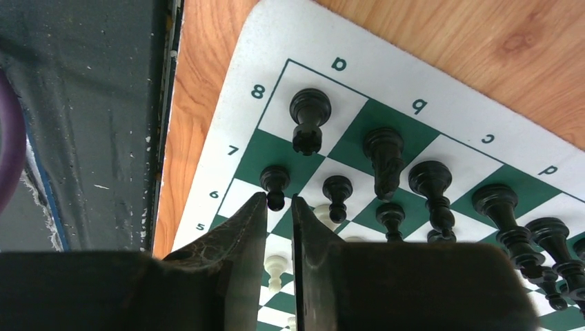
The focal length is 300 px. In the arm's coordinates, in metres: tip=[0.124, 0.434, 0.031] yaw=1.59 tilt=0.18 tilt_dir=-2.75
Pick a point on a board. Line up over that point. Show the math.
Board: pixel (303, 49)
Where the gripper would land: (277, 199)
Error right in the image ≈ 0.011 m
Error up in the image ≈ 0.071 m
Image right, in the arm's axes = (cos(yaw), sin(yaw)) = (cos(1.59), sin(1.59)) = (-0.019, 1.000)
Image up, in the arm's axes = (-sin(yaw), cos(yaw)) = (-1.000, -0.019)
Move = error right × image right + error up × image up = 0.011 × (-0.019, 1.000) + 0.071 × (-1.000, -0.019) = (-0.071, 0.010) m
Target = tip + move = (0.124, 0.434) + (-0.071, 0.010) = (0.053, 0.444) m
Distance to move = √((-0.071)² + 0.010²) = 0.072 m
Already lined up (within 0.02 m)? 0.072 ≥ 0.02, so no
